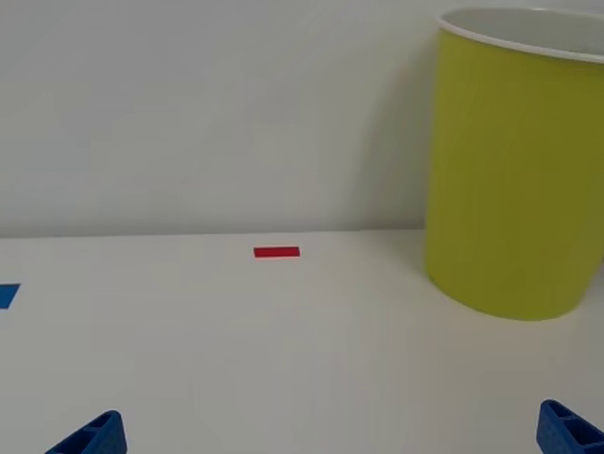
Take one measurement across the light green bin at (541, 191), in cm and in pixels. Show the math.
Physical size: about 28.6 cm
Edge pixels: (541, 319), (560, 11)
Size in the image = sqrt((560 - 541)^2 + (319 - 11)^2) = 309 px
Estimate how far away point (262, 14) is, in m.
0.492
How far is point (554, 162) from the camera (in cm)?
40.1
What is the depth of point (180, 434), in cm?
36.5
